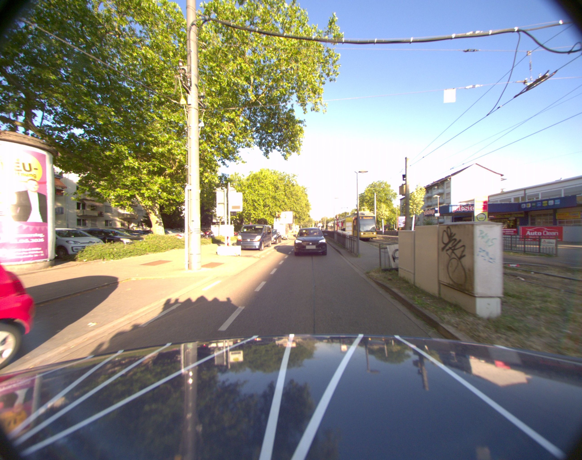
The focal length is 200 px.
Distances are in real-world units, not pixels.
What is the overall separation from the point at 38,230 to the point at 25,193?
1142 millimetres

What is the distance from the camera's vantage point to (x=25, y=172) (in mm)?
6088

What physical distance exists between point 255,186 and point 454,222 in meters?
43.8

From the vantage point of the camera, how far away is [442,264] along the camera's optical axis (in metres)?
3.63

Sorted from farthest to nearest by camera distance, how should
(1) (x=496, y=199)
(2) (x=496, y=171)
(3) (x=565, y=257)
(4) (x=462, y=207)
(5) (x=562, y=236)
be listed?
(2) (x=496, y=171) > (1) (x=496, y=199) > (4) (x=462, y=207) > (5) (x=562, y=236) > (3) (x=565, y=257)

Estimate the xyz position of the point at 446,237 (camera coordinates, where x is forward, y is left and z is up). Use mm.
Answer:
(3482, -2629, -83)

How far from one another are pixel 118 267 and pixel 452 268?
10.6 metres

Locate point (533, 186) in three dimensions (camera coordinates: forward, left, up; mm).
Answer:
(35104, -41430, 7836)

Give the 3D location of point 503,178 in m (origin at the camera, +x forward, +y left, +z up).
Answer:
(52.42, -54.26, 13.91)

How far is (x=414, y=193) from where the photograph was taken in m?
25.1

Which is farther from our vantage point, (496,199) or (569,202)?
(496,199)

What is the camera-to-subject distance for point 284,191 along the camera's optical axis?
4919 cm

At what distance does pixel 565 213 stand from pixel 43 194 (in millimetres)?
54618

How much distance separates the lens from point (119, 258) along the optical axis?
9.15 m

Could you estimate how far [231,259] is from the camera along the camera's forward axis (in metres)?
11.0

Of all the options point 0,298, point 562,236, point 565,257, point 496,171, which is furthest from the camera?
point 496,171

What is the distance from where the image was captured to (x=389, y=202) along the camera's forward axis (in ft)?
214

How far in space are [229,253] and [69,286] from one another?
645cm

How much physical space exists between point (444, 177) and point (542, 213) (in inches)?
1424

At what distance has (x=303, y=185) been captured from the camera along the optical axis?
4922 centimetres

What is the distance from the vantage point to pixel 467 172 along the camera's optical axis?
53477 mm

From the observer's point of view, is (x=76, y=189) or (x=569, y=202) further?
(x=569, y=202)

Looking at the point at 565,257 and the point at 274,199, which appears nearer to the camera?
the point at 565,257
